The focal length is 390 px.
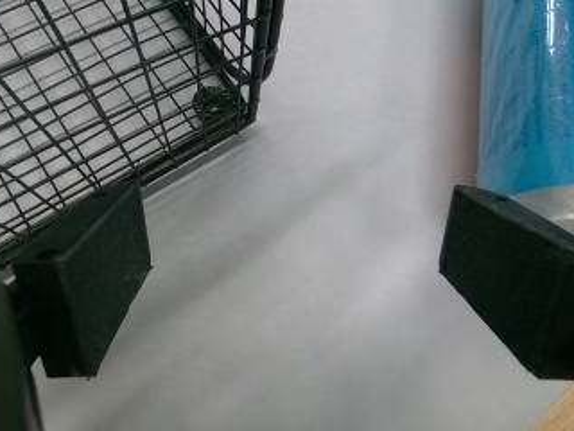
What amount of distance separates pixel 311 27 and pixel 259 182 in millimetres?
74

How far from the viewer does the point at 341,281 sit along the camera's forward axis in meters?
0.139

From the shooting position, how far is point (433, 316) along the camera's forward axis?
0.140m

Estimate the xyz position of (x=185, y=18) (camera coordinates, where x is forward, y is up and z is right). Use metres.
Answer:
(0.160, 0.082, -0.042)

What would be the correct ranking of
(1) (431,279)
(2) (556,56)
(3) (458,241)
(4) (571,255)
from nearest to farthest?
(4) (571,255) → (3) (458,241) → (2) (556,56) → (1) (431,279)

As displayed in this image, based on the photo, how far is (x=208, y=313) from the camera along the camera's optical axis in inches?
5.09

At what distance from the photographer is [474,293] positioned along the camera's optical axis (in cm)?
9.1

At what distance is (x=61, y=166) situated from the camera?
14.1 cm

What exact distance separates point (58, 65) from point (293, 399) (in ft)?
0.492

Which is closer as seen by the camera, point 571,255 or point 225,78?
point 571,255

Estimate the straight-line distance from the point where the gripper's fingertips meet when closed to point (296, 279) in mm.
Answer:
40

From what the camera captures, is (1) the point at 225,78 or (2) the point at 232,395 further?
(1) the point at 225,78

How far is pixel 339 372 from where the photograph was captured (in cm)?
13.1

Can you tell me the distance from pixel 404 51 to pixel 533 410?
14.6 centimetres

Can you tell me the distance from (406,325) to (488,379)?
34 millimetres

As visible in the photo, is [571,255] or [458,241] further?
[458,241]

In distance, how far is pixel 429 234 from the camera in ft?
0.487

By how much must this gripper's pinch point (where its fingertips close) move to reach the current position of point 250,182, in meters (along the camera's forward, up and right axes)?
(0.036, 0.008, -0.013)

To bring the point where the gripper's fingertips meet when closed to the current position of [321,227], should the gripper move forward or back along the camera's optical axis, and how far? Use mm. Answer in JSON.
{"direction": "forward", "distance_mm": 35}

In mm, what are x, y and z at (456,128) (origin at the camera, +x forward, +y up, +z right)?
(163, 36, 70)

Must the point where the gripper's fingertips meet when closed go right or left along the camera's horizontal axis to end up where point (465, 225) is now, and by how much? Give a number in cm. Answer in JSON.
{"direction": "right", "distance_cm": 4.3}

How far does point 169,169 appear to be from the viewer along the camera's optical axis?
14.4cm

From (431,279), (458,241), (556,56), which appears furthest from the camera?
(431,279)

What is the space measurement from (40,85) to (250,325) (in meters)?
0.119

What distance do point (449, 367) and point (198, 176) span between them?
111 millimetres

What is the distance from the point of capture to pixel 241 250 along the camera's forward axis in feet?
0.448

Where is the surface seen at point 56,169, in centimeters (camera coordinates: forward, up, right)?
(14.1, 1.7, -8.6)
